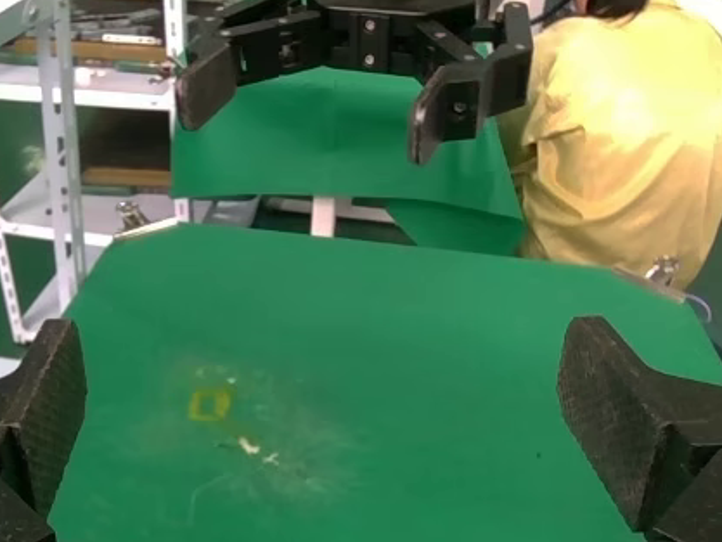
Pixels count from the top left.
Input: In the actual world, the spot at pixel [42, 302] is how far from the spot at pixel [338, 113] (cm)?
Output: About 106.8 centimeters.
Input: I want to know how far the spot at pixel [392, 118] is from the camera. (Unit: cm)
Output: About 142.9 centimeters.
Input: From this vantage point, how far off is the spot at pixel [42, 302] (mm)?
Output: About 1975 millimeters.
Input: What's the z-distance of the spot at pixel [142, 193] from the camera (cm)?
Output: About 188.5 centimeters.
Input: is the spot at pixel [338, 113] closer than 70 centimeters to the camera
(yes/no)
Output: No.
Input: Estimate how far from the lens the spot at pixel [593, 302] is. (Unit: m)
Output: About 0.781 meters.
